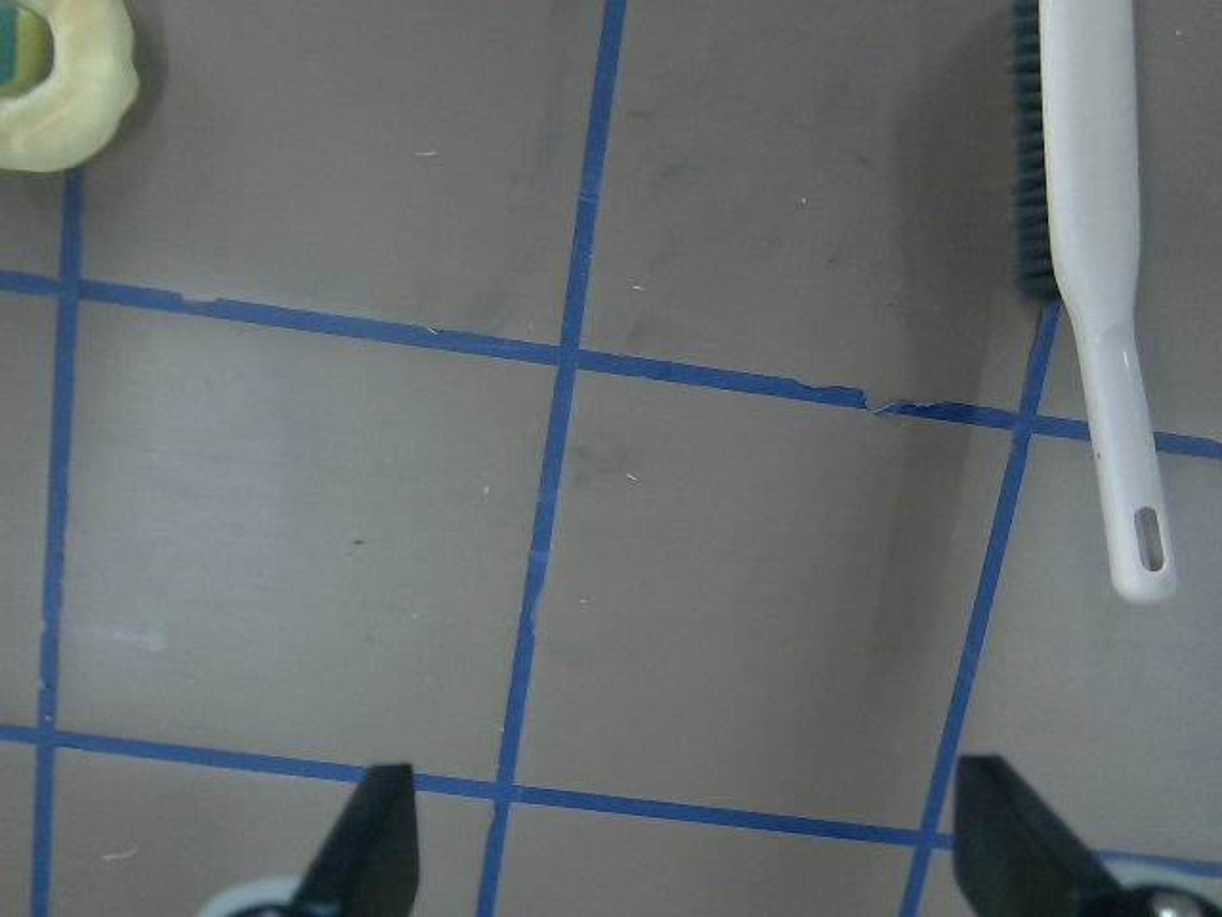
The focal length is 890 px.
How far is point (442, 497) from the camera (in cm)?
45.3
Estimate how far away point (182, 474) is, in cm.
44.7
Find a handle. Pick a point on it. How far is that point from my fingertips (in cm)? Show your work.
Where the fingertips would meet: at (681, 780), depth ≈ 16.0 cm
Handle: at (1121, 438), depth ≈ 38.7 cm
Ahead = object depth - fingertip depth = 38.7 - 16.0 = 22.7 cm
Right of the fingertips ≈ 21.0 cm
Down from the fingertips ≈ -6.8 cm
Total distance = √(ahead² + right² + down²) = √(22.7² + 21.0² + (-6.8)²) = 31.7 cm
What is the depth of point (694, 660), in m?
0.47
